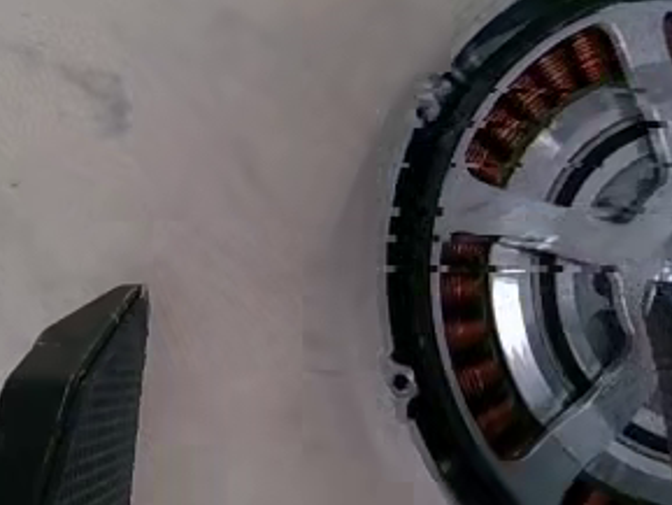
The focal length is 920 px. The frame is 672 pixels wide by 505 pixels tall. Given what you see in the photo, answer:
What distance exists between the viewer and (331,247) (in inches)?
5.21

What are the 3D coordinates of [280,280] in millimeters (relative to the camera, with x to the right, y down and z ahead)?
(-8, 4, 129)

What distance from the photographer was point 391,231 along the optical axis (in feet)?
0.368

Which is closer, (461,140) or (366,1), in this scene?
(461,140)

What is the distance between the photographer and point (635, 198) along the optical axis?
0.113 m

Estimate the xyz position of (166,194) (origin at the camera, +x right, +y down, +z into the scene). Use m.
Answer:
(-0.023, -0.008, 0.123)

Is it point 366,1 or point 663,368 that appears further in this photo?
point 366,1

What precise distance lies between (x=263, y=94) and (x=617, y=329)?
5.6 centimetres

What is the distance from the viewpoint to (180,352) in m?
0.123

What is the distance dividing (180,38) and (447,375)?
58 millimetres

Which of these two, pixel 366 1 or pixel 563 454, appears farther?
pixel 366 1

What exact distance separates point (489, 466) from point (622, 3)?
2.29 inches

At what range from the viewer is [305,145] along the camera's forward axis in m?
0.132

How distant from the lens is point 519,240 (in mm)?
111

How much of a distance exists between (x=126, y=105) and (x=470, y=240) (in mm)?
49

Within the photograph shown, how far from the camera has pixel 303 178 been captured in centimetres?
13.1

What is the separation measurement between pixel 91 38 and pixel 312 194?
0.037 meters

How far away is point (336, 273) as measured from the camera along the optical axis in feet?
0.434

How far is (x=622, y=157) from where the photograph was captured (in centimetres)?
11.3

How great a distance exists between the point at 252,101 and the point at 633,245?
0.054m

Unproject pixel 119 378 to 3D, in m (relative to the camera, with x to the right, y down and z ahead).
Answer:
(-0.022, 0.013, 0.094)
